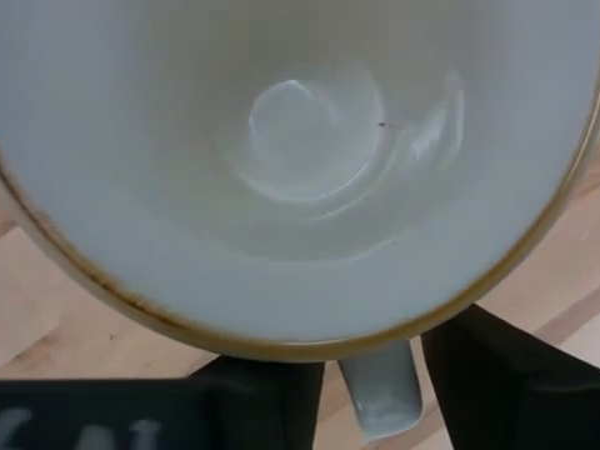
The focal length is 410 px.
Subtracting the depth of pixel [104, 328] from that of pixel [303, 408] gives -10.8 cm.
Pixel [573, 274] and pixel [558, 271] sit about 0.8 cm from each other.
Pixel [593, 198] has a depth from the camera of 17.7 cm.
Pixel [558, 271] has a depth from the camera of 18.3 cm.
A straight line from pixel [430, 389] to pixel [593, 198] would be 11.9 cm long.
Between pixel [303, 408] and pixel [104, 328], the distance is 13.8 cm.
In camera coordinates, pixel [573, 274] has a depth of 18.3 cm.
